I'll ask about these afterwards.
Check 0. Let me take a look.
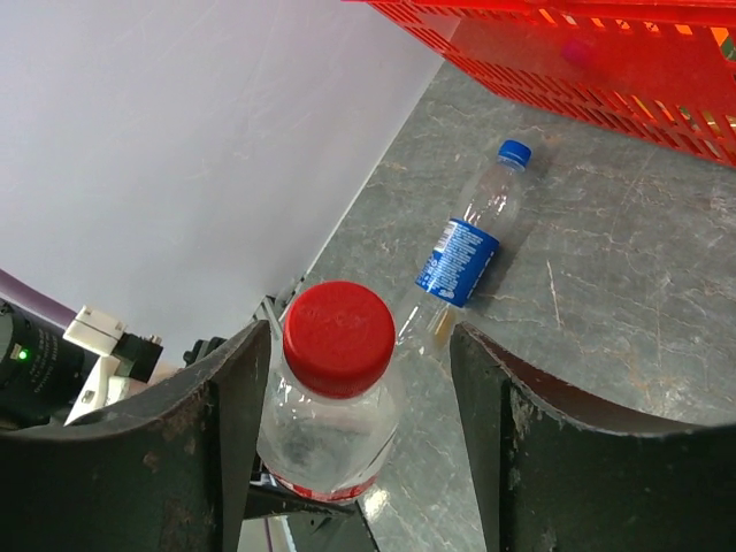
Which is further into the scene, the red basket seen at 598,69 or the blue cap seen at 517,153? blue cap
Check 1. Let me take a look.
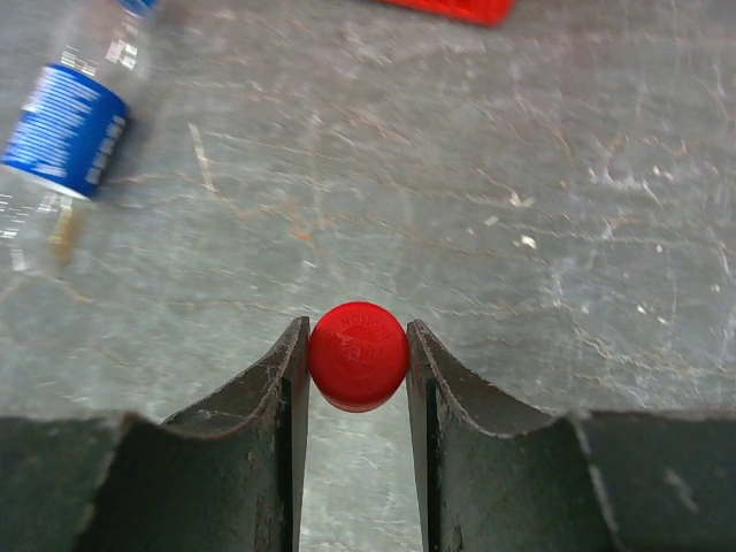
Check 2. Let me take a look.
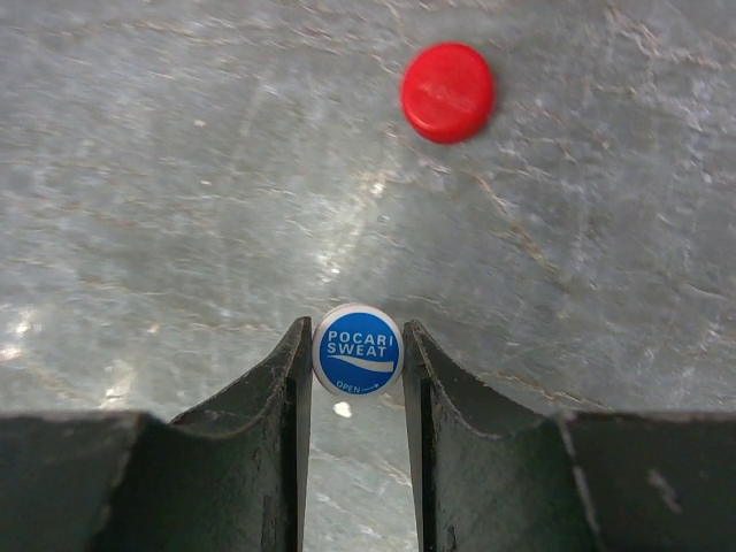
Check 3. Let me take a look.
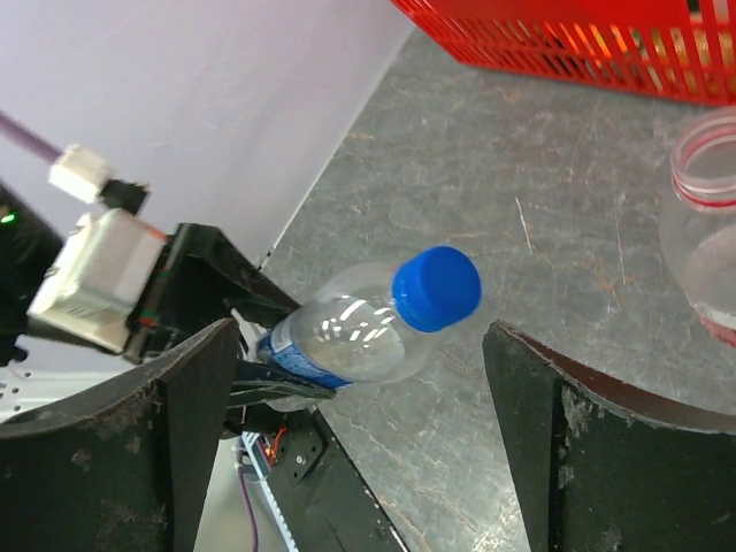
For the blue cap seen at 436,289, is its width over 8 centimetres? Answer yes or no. No
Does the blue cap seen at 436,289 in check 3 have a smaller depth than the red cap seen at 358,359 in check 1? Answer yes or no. No
